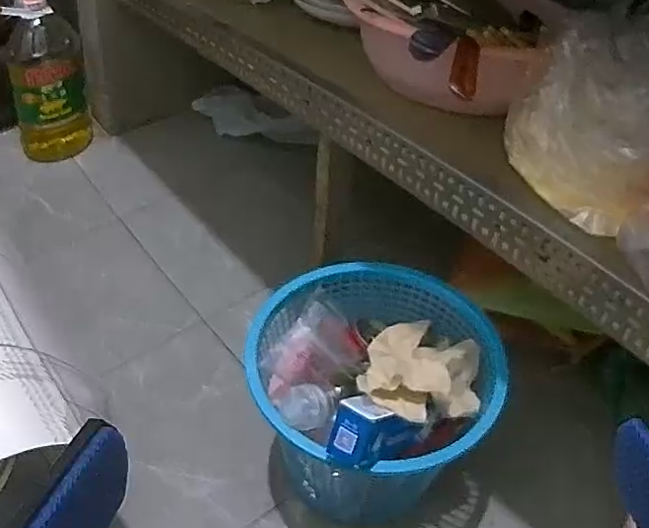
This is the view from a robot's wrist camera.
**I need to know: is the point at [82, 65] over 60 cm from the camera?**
Yes.

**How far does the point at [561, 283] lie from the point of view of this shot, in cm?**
50.5 cm.

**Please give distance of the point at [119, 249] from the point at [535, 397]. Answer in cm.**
70.9 cm.

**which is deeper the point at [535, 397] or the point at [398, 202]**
The point at [398, 202].

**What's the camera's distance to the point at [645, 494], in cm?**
9.3 cm.

